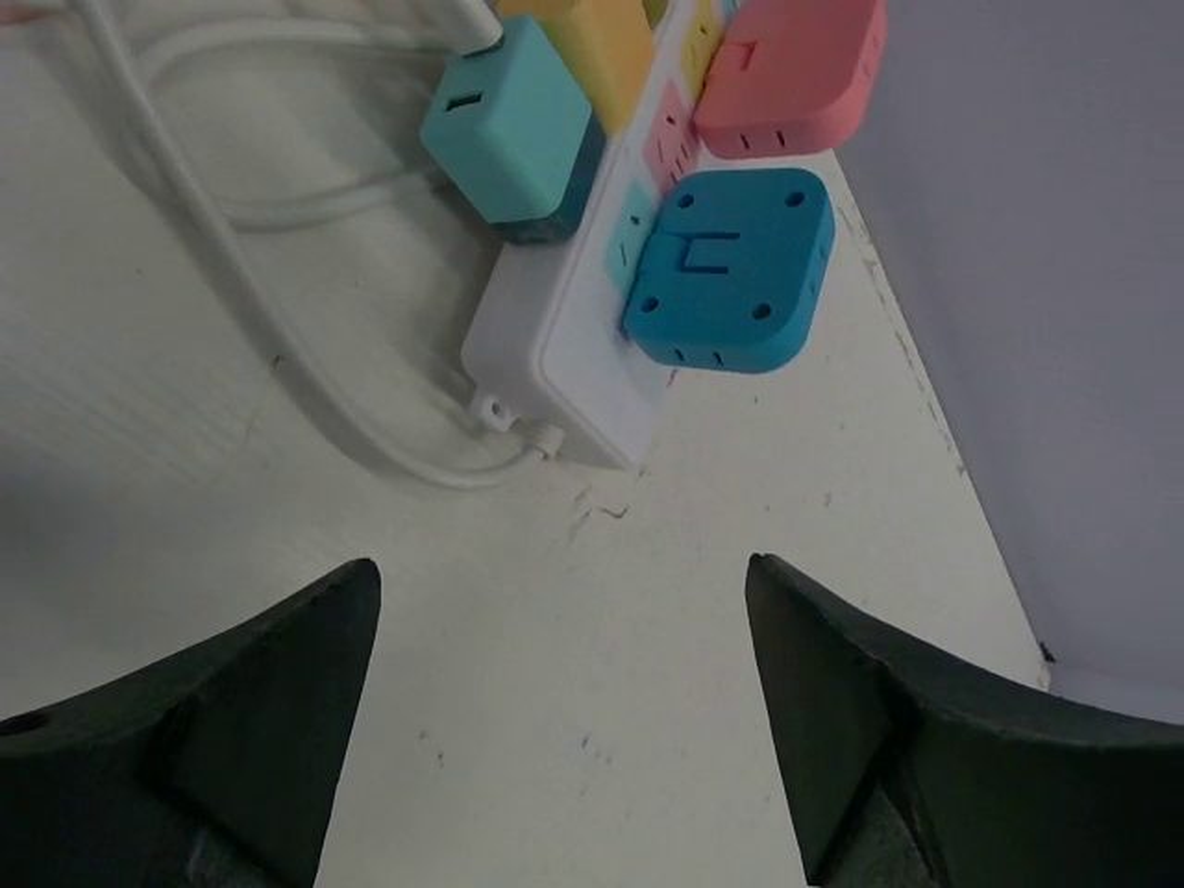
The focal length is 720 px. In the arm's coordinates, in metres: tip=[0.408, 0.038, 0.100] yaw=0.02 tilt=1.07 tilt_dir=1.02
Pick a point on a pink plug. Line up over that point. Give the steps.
Pink plug: pixel (796, 65)
Going straight down, the gripper lands at: (361, 529)
Error right in the picture: about 0.112 m
Error up in the picture: about 0.150 m
Picture right, in the arm's axes = (cos(yaw), sin(yaw)) = (cos(0.02), sin(0.02)) = (1.000, 0.020)
Picture up, in the arm's axes = (-sin(yaw), cos(yaw)) = (-0.020, 1.000)
Move = error right * picture right + error up * picture up = 0.112 * (1.000, 0.020) + 0.150 * (-0.020, 1.000) = (0.109, 0.152) m
Goal = tip + move = (0.408, 0.038) + (0.109, 0.152) = (0.517, 0.190) m
Length of the move = sqrt(0.109^2 + 0.152^2) = 0.187 m
Lined up before moving (within 0.02 m)? 0.187 >= 0.02, so no
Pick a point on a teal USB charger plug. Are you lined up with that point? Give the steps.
Teal USB charger plug: pixel (511, 130)
Going straight down, the gripper lands at: (361, 529)
Error right in the picture: about 0.008 m
Error up in the picture: about 0.101 m
Picture right, in the arm's axes = (cos(yaw), sin(yaw)) = (cos(0.02), sin(0.02)) = (1.000, 0.020)
Picture up, in the arm's axes = (-sin(yaw), cos(yaw)) = (-0.020, 1.000)
Move = error right * picture right + error up * picture up = 0.008 * (1.000, 0.020) + 0.101 * (-0.020, 1.000) = (0.006, 0.101) m
Goal = tip + move = (0.408, 0.038) + (0.006, 0.101) = (0.414, 0.139) m
Length of the move = sqrt(0.006^2 + 0.101^2) = 0.101 m
Lined up (within 0.02 m)? 0.101 >= 0.02, so no
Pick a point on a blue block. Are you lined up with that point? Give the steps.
Blue block: pixel (742, 241)
Going straight down, the gripper lands at: (361, 529)
Error right in the picture: about 0.083 m
Error up in the picture: about 0.086 m
Picture right, in the arm's axes = (cos(yaw), sin(yaw)) = (cos(0.02), sin(0.02)) = (1.000, 0.020)
Picture up, in the arm's axes = (-sin(yaw), cos(yaw)) = (-0.020, 1.000)
Move = error right * picture right + error up * picture up = 0.083 * (1.000, 0.020) + 0.086 * (-0.020, 1.000) = (0.081, 0.088) m
Goal = tip + move = (0.408, 0.038) + (0.081, 0.088) = (0.489, 0.126) m
Length of the move = sqrt(0.081^2 + 0.088^2) = 0.120 m
Lined up (within 0.02 m)? 0.120 >= 0.02, so no
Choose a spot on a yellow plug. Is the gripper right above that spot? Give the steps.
Yellow plug: pixel (602, 37)
Going straight down, the gripper lands at: (361, 529)
Error right in the picture: about 0.037 m
Error up in the picture: about 0.134 m
Picture right, in the arm's axes = (cos(yaw), sin(yaw)) = (cos(0.02), sin(0.02)) = (1.000, 0.020)
Picture up, in the arm's axes = (-sin(yaw), cos(yaw)) = (-0.020, 1.000)
Move = error right * picture right + error up * picture up = 0.037 * (1.000, 0.020) + 0.134 * (-0.020, 1.000) = (0.034, 0.135) m
Goal = tip + move = (0.408, 0.038) + (0.034, 0.135) = (0.442, 0.173) m
Length of the move = sqrt(0.034^2 + 0.135^2) = 0.139 m
Lined up (within 0.02 m)? 0.139 >= 0.02, so no
